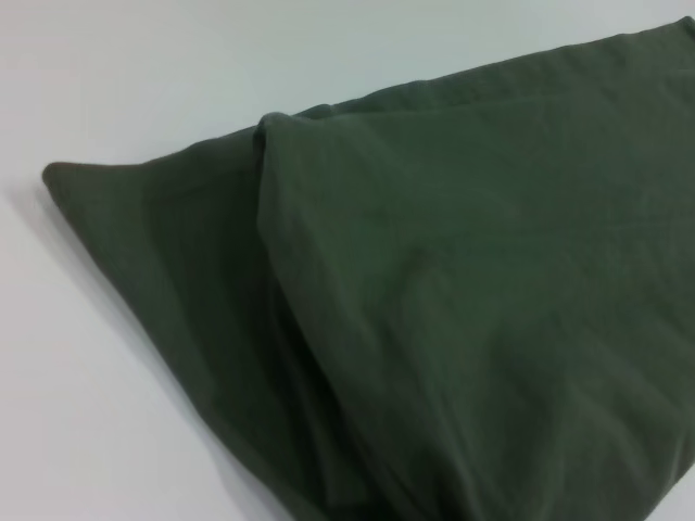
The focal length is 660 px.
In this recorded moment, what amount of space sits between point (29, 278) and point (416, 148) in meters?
0.195

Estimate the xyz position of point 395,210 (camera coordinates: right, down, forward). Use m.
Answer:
(0.026, -0.026, 0.308)

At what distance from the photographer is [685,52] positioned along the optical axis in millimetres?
513

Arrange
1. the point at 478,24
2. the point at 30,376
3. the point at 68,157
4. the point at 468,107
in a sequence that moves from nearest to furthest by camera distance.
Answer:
1. the point at 30,376
2. the point at 68,157
3. the point at 468,107
4. the point at 478,24

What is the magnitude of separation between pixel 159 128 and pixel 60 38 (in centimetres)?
6.7

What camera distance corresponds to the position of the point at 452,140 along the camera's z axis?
1.170 ft

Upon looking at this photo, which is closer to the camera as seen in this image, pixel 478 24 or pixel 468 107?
pixel 468 107

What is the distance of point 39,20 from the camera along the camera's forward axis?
0.307m

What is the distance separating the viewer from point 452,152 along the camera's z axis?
1.152 feet

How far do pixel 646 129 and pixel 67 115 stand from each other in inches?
13.45

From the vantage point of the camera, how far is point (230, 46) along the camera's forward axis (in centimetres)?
34.0

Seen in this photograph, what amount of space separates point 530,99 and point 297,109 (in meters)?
0.159

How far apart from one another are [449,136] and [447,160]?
0.019 m

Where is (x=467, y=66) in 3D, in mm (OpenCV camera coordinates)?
(77, -121, 403)

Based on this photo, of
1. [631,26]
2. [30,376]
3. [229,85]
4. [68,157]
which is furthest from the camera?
[631,26]

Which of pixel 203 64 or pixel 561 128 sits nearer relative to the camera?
pixel 203 64

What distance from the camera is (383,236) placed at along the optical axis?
0.297m

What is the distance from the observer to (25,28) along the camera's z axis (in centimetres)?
30.0

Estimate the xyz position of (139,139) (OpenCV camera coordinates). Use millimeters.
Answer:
(-85, -53, 282)

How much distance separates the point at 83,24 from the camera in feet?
1.033

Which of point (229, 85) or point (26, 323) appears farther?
point (229, 85)

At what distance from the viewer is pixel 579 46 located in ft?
1.520

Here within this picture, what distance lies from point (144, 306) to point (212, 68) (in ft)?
0.461
